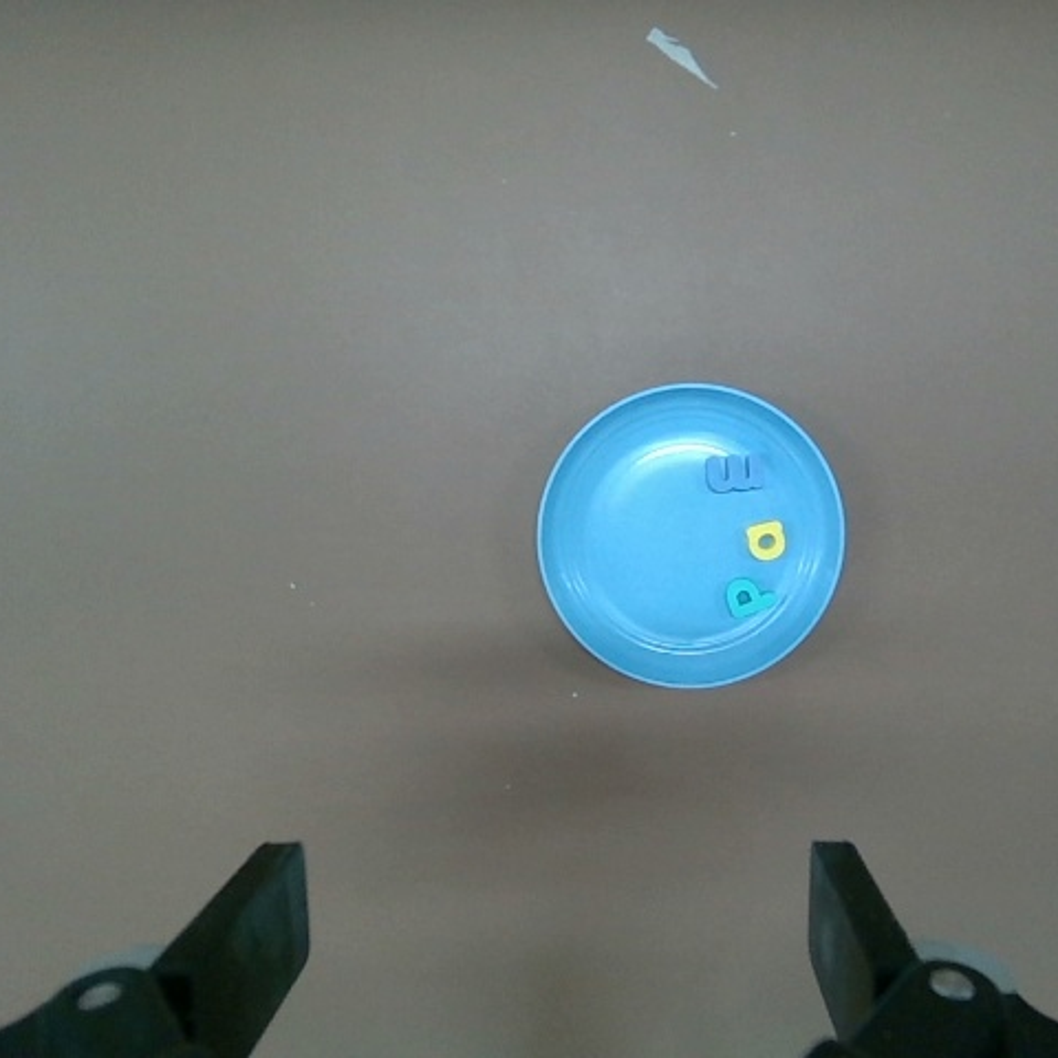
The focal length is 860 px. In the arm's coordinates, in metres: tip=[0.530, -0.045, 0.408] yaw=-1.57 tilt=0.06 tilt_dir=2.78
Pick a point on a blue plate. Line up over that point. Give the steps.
Blue plate: pixel (620, 532)
Spot straight below the gripper: (612, 545)
Offset right in the picture ~ 0.005 m
Offset up in the picture ~ 0.008 m
Picture right, in the arm's axes = (cos(yaw), sin(yaw)) = (cos(-1.57), sin(-1.57)) = (0.001, -1.000)
Picture up, in the arm's axes = (-sin(yaw), cos(yaw)) = (1.000, 0.001)
Move = offset right * picture right + offset up * picture up = 0.005 * (0.001, -1.000) + 0.008 * (1.000, 0.001) = (0.008, -0.005) m
Goal = tip + move = (0.530, -0.045) + (0.008, -0.005) = (0.538, -0.050) m
Distance to move = sqrt(0.008**2 + (-0.005)**2) = 0.009 m
Lined up before moving (within 0.02 m)? 0.009 < 0.02, so yes
